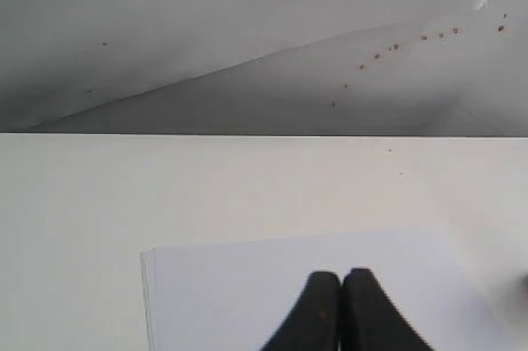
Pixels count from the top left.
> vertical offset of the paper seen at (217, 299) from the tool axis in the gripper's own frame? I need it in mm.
185 down
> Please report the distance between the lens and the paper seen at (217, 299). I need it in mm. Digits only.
473
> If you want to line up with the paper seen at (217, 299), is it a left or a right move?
left
